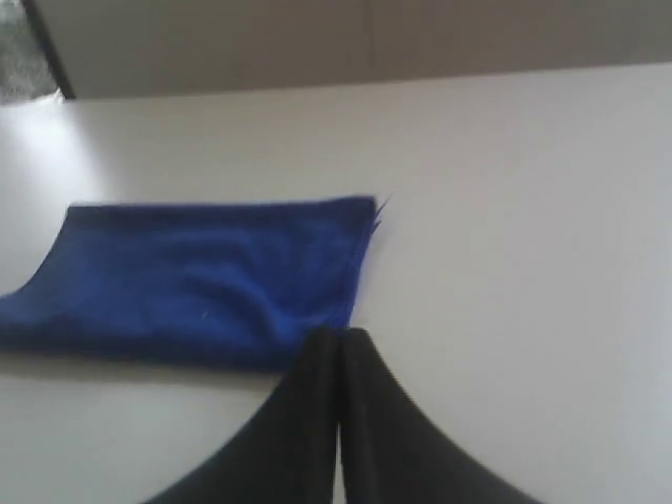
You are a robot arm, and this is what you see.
From the lens, the spot at pixel (99,111) is about 82.7 centimeters away.
The estimated depth of the blue towel at pixel (210,273) from the camera is 40.8 centimeters.
In terms of distance to the camera, between the spot at pixel (337,123) and the spot at pixel (645,466) the larger belongs to the spot at pixel (337,123).
Seen from the camera, the spot at pixel (326,365) lies at a depth of 9.6 centimeters.
